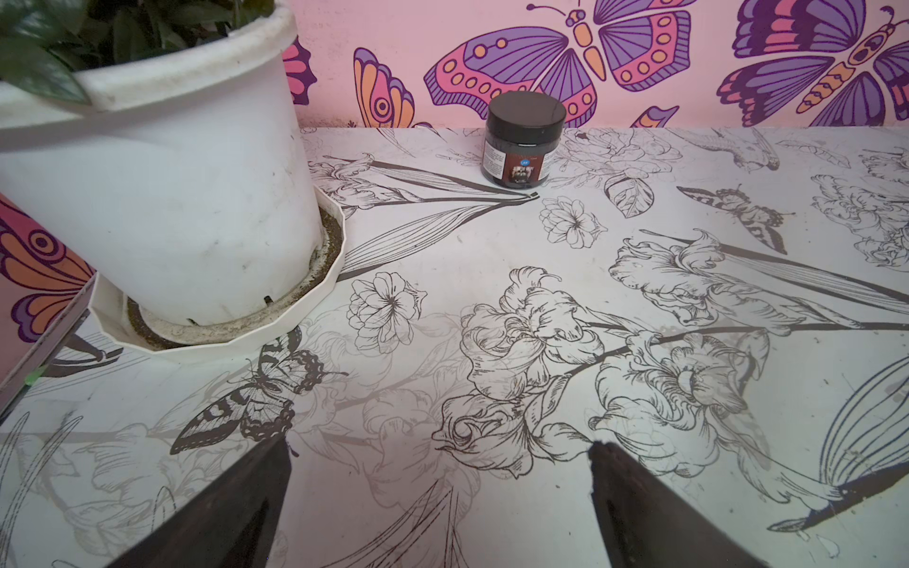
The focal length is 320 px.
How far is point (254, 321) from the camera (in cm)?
20.6
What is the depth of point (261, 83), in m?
0.145
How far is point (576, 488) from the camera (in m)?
0.153
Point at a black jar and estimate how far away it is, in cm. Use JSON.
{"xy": [525, 121], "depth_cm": 26.7}
